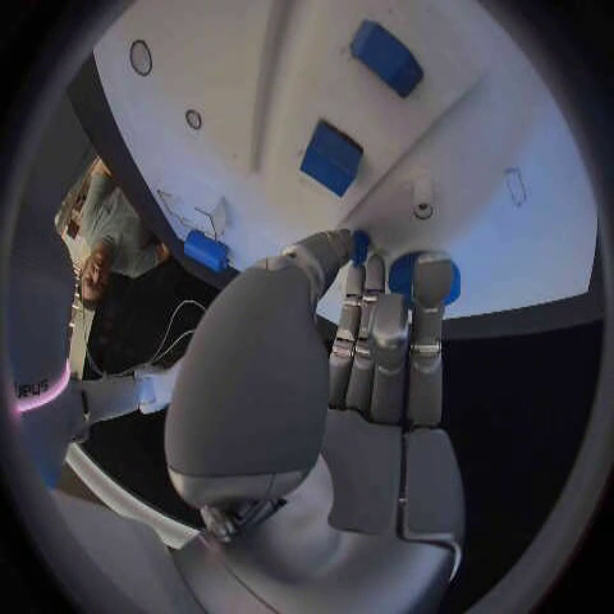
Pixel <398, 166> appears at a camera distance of 6.8 centimeters.
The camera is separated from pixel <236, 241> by 20.5 centimeters.
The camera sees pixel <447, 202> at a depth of 7.0 centimeters.
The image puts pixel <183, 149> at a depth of 8.7 centimeters.
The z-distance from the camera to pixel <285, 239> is 16.4 centimeters.
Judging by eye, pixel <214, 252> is 21.5 centimeters from the camera.
